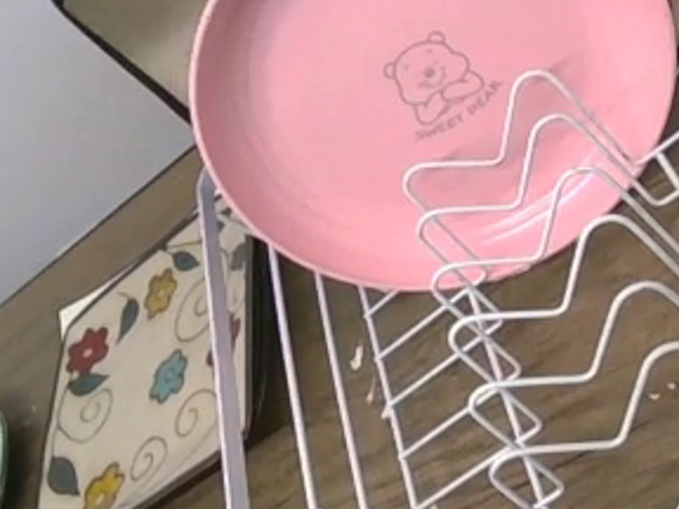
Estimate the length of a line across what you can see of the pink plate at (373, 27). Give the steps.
Actual size ~ 19.6 cm
Opposite edges: (191, 110), (673, 32)
Size in the image = sqrt((673 - 191)**2 + (110 - 32)**2) = 488 px
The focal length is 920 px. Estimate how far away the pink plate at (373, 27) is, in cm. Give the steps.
Depth = focal length * actual size / size in the image = 920 * 19.6 / 488 = 37.0 cm
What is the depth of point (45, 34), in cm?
69.6
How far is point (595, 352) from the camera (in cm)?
40.9
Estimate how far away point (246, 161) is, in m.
0.391
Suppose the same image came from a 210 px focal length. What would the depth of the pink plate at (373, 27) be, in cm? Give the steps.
Depth = focal length * actual size / size in the image = 210 * 19.6 / 488 = 8.4 cm
